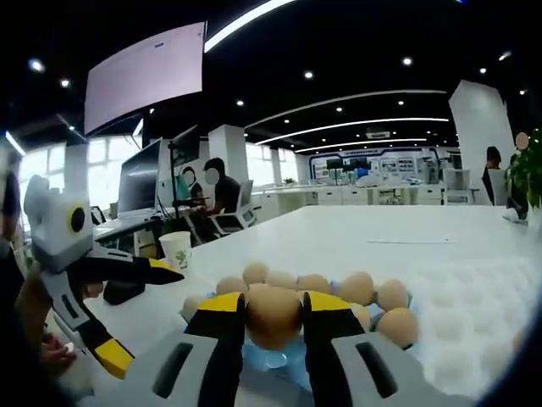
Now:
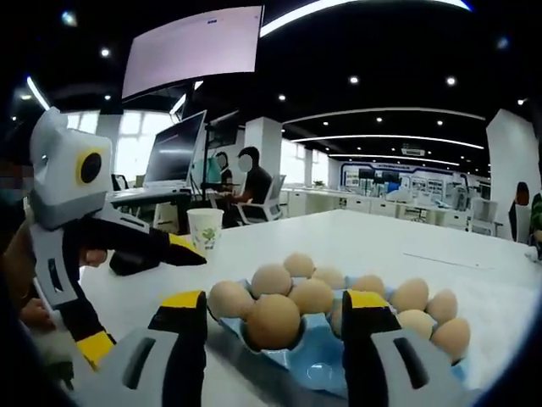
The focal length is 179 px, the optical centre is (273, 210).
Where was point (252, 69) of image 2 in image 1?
[200, 89]
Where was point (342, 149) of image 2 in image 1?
[307, 143]
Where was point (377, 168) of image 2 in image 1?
[344, 156]
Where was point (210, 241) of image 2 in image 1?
[183, 261]
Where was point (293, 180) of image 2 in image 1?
[263, 182]
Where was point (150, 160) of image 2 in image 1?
[120, 191]
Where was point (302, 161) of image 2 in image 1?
[269, 162]
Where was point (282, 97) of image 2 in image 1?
[240, 103]
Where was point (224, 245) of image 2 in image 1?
[197, 262]
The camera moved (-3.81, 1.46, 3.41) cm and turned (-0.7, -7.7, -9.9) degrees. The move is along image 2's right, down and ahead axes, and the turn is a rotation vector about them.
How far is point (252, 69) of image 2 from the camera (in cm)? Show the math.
Match in image 1: (200, 89)
Lens distortion: too large to triangulate
Depth ~ 45.1 cm
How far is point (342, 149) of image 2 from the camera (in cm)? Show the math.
Match in image 1: (307, 143)
Lens distortion: too large to triangulate
Depth ~ 541.8 cm
